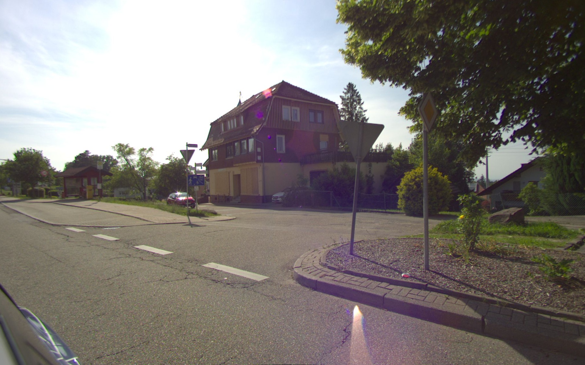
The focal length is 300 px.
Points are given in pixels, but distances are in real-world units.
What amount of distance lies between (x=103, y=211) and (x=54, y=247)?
11.5 metres

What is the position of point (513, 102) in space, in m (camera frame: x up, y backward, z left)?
(1.15, -4.53, -3.36)

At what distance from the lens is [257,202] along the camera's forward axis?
30110 millimetres

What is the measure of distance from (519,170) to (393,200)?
75.5 ft

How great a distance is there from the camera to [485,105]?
501 cm

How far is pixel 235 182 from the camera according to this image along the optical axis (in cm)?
3524

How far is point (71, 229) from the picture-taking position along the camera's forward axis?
12.0 meters

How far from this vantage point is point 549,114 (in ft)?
14.7

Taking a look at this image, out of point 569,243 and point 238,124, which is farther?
point 238,124

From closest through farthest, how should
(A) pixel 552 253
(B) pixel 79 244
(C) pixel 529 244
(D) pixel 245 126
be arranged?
(A) pixel 552 253
(C) pixel 529 244
(B) pixel 79 244
(D) pixel 245 126

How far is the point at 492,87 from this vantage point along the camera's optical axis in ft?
12.3

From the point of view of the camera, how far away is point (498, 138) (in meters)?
5.09

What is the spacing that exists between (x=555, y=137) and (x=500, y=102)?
126 centimetres

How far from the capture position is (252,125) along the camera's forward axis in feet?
102

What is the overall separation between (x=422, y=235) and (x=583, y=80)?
5.62 meters

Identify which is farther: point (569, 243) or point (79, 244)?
point (79, 244)

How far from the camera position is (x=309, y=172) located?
3165 cm

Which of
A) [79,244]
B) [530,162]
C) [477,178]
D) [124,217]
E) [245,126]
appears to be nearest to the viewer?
[79,244]

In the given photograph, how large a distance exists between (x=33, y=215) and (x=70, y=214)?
3524 millimetres

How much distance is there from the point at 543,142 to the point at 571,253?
7.42 feet

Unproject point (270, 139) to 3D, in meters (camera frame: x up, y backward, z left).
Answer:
(4.06, -30.29, 1.76)

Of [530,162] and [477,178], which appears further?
[477,178]

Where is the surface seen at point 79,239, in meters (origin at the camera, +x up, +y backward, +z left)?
(-1.74, -9.30, 6.40)
